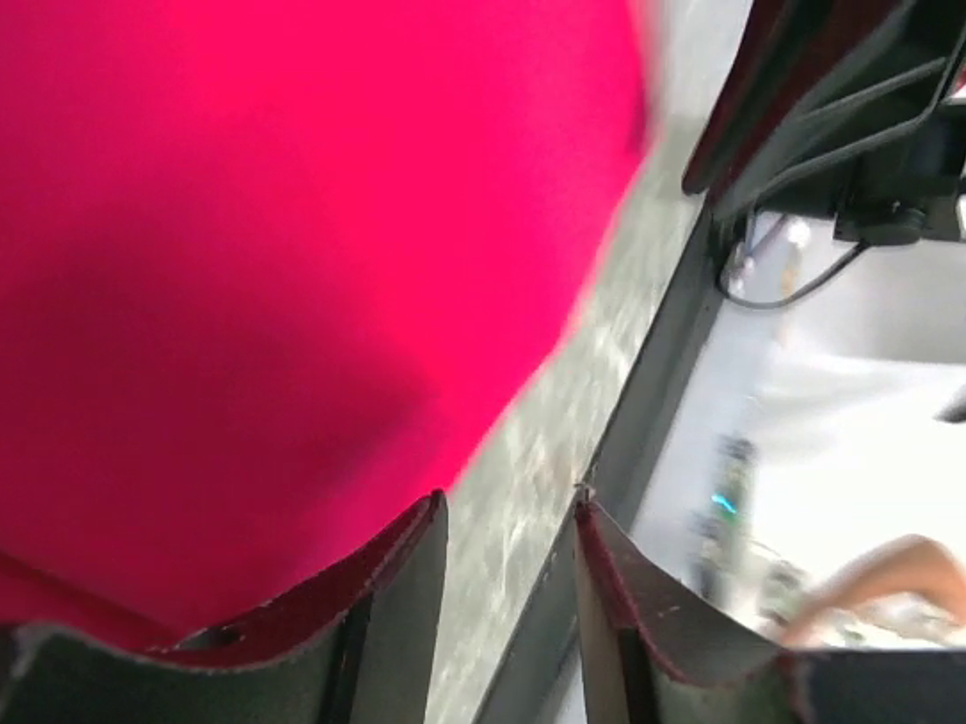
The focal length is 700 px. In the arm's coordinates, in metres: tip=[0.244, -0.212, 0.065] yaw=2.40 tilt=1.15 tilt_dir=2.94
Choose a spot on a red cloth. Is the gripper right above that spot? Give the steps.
Red cloth: pixel (283, 239)
Going straight down, the gripper lands at: (350, 470)
Offset right in the image ≈ -0.012 m
Offset up in the image ≈ 0.056 m
Image right, in the arm's axes = (cos(yaw), sin(yaw)) = (cos(2.40), sin(2.40)) = (-0.737, 0.675)
Image up, in the arm's axes = (-sin(yaw), cos(yaw)) = (-0.675, -0.737)
Move = offset right * image right + offset up * image up = -0.012 * (-0.737, 0.675) + 0.056 * (-0.675, -0.737) = (-0.029, -0.049) m
Goal = tip + move = (0.244, -0.212) + (-0.029, -0.049) = (0.215, -0.261) m
Distance to move = sqrt((-0.029)^2 + (-0.049)^2) = 0.057 m
Lined up (within 0.02 m)? 0.057 >= 0.02, so no
